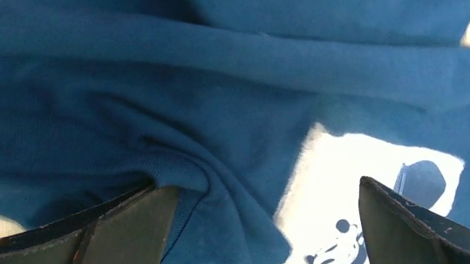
sensor-to-blue cloth @ [173, 57] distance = 12.7 centimetres
gripper lateral delta to the blue cloth @ [173, 57] = left by 3.4 centimetres
